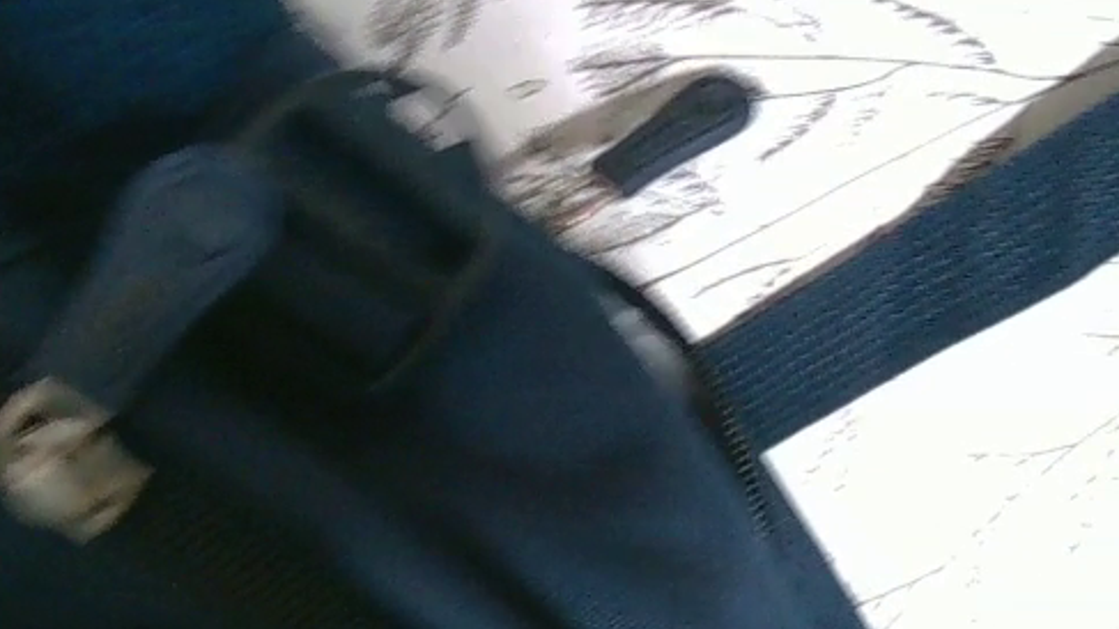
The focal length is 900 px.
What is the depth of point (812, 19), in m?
0.146
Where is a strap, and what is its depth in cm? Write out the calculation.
Pixel: (996, 230)
Edges: (979, 168), (1056, 290)
Span in pixels = sqrt((1056 - 979)^2 + (290 - 168)^2) = 144 px
Actual span ≈ 2.5 cm
Distance from the camera = focal length * actual span / span in pixels = 900 * 2.5 / 144 = 15.6 cm
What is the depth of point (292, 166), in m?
0.099
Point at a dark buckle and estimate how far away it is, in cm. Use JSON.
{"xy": [364, 253], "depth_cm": 10.3}
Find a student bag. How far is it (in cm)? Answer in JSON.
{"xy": [492, 531], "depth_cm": 11.3}
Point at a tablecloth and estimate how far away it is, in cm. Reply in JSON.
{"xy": [1087, 531], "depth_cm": 17.1}
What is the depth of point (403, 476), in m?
0.111
